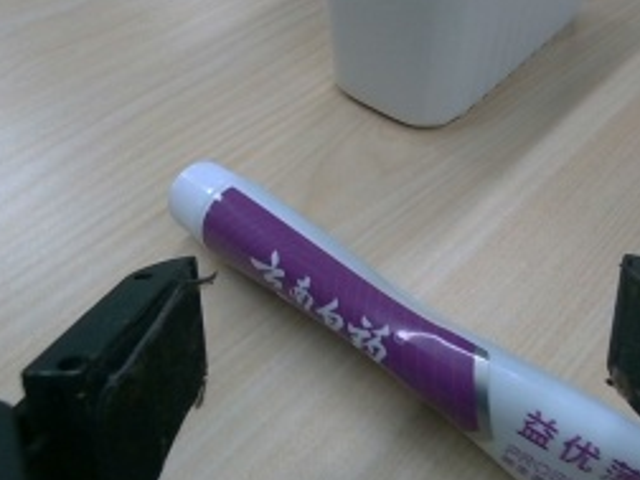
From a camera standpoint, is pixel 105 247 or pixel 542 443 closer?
pixel 542 443

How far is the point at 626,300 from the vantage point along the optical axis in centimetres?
8.8

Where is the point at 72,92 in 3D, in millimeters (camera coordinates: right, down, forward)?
(-123, -74, 287)

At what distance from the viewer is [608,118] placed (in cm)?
24.1

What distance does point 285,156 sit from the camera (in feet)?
0.798

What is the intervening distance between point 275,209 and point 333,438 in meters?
0.074

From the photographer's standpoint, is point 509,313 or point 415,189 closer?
point 509,313

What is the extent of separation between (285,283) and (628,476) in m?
0.103

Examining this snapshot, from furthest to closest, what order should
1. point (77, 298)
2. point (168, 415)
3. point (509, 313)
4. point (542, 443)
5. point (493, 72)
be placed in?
1. point (493, 72)
2. point (77, 298)
3. point (509, 313)
4. point (542, 443)
5. point (168, 415)

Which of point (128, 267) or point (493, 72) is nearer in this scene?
point (128, 267)

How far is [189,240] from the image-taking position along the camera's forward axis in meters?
0.218

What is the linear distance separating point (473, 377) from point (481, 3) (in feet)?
0.464

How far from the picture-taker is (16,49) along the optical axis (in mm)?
317

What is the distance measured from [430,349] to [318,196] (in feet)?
0.329

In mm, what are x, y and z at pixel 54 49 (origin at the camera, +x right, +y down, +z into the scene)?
(-144, -104, 314)

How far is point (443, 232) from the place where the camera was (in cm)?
20.8

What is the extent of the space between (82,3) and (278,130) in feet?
0.588

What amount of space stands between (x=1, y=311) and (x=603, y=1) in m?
0.335

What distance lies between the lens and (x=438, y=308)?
0.613ft

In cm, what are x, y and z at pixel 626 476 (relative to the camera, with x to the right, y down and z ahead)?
(6.9, 5.4, 11.8)

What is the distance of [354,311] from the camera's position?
153mm

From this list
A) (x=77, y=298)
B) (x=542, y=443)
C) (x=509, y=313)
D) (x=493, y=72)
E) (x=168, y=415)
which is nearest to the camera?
(x=168, y=415)

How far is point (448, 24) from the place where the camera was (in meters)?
0.204
